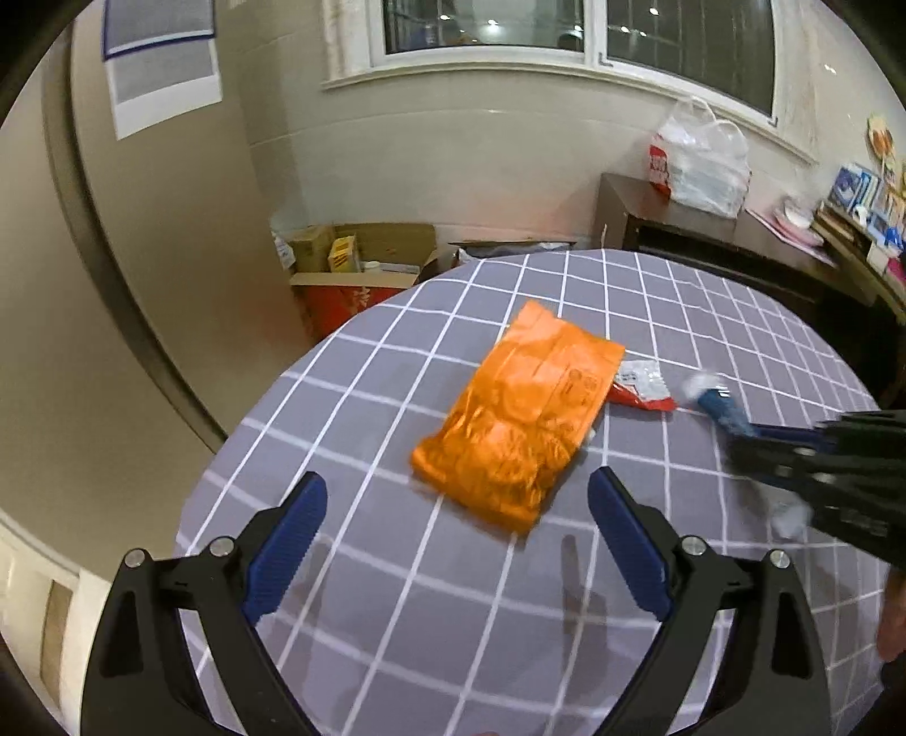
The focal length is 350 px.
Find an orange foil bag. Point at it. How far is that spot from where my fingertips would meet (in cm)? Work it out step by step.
Where the fingertips would meet: at (455, 469), depth ≈ 13.1 cm
Orange foil bag: at (526, 410), depth ≈ 14.3 cm
Ahead = object depth - fingertip depth = 14.3 - 13.1 = 1.2 cm
Right of the fingertips ≈ 3.0 cm
Down from the fingertips ≈ -2.2 cm
Distance = sqrt(ahead^2 + right^2 + down^2) = sqrt(1.2^2 + 3.0^2 + (-2.2)^2) = 3.9 cm
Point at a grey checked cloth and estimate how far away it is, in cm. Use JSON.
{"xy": [417, 619], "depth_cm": 10.4}
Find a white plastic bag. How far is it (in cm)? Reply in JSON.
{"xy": [700, 154], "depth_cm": 52.9}
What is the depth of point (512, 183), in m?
0.921
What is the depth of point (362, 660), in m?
0.091
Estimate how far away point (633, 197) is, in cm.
62.9
